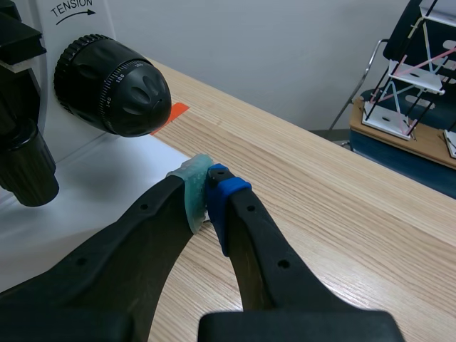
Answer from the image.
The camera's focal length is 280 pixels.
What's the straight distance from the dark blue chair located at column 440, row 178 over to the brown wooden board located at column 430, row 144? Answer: Roughly 127 mm.
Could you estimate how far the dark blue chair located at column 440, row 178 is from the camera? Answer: Roughly 846 mm.
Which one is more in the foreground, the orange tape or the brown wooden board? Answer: The orange tape.
